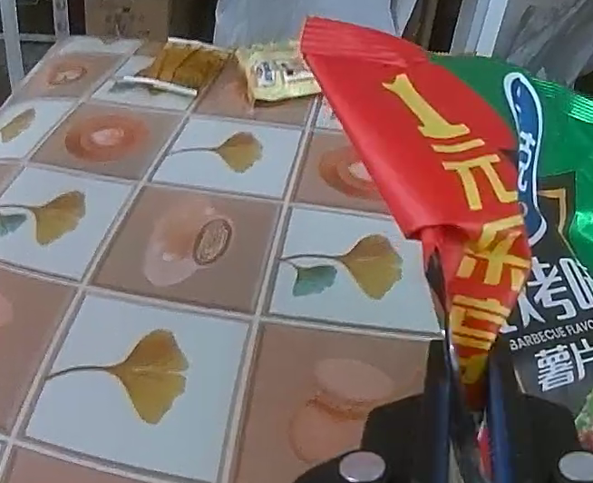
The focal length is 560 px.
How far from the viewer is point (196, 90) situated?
0.446 metres

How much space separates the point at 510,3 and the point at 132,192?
1.411 metres

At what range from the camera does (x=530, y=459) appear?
77 mm

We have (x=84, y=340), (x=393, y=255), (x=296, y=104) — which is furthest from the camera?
(x=296, y=104)

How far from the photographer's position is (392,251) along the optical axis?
32.2 centimetres

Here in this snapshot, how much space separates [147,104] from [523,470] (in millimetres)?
419

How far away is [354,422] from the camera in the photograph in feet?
0.773

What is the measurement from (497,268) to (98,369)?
0.203 metres

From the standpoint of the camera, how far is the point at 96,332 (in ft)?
0.872

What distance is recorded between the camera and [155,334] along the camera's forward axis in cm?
26.8

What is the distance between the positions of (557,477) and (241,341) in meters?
0.209

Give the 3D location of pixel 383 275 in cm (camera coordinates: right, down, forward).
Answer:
(4.8, 1.9, 30.6)

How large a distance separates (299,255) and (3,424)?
0.604ft

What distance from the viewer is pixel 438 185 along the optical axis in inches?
4.42

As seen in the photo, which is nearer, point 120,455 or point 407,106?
point 407,106

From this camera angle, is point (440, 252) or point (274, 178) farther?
point (274, 178)

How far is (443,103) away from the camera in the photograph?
4.80 inches

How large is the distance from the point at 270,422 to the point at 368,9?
1323 mm

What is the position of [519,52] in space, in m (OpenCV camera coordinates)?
(0.573, -0.511, 1.348)

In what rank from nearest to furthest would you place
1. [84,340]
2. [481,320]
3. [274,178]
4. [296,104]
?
[481,320]
[84,340]
[274,178]
[296,104]

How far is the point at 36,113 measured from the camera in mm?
421

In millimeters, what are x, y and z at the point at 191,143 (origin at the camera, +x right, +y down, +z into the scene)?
(-78, -68, 397)

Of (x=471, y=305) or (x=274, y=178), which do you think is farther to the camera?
(x=274, y=178)
